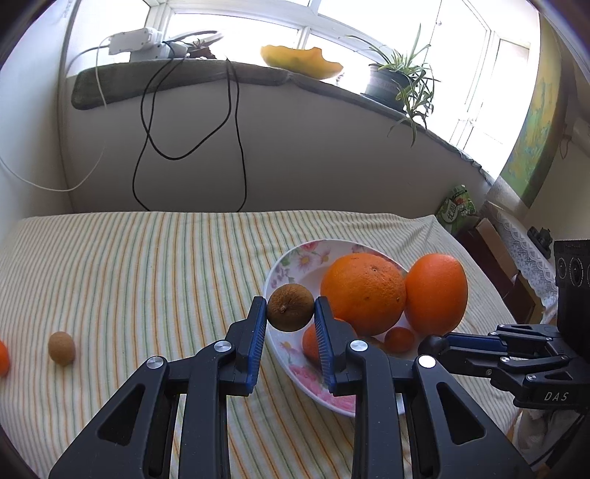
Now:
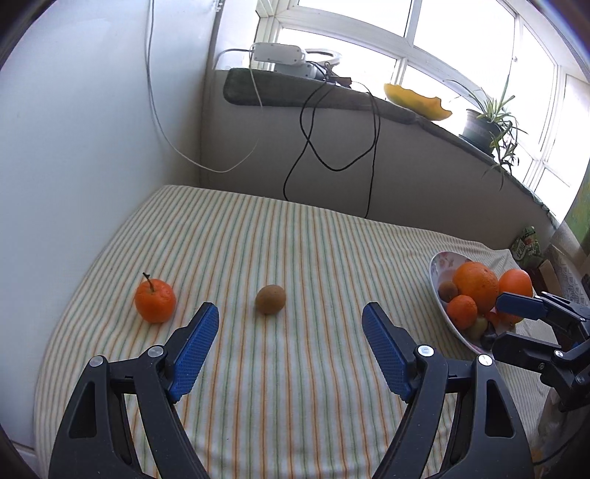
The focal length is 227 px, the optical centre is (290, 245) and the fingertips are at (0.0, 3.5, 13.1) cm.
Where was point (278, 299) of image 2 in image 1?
[63, 348]
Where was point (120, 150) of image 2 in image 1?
out of view
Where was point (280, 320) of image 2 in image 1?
[76, 371]
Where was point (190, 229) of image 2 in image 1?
[22, 268]
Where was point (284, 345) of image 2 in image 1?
[79, 402]
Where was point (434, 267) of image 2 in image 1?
[282, 273]
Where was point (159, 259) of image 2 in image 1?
[1, 308]
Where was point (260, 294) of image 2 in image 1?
[50, 344]
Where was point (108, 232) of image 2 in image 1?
out of view
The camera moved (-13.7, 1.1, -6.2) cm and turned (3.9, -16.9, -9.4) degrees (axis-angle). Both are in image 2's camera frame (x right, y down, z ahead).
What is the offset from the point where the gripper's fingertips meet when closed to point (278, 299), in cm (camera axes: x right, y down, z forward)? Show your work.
Match in image 1: (63, 348)
Lens distortion: too large to triangulate
Depth ≈ 19.1 cm
Right of the camera = (x − centre x) × depth ÷ focal length = (278 − 290) × 19.1 ÷ 227 = -1.0 cm
Down from the camera = (y − centre y) × depth ÷ focal length = (299 − 245) × 19.1 ÷ 227 = 4.5 cm
From the fingertips = (right, down, depth) − fingertips = (-1.0, 4.5, 19.1) − (0.0, 3.5, 13.1) = (-1.0, 1.0, 6.0) cm
Would the fingertips close on that exact spot? no
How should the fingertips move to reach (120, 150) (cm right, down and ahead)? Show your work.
Match in image 1: out of view, so can't triangulate
Depth ≈ 19.6 cm
Right of the camera ≈ -20.3 cm
Down from the camera ≈ -11.3 cm
From the fingertips = (right, down, depth) − fingertips = (-20.3, -11.3, 19.6) − (0.0, 3.5, 13.1) = (-20.3, -14.8, 6.5) cm
Would the fingertips close on that exact spot? no
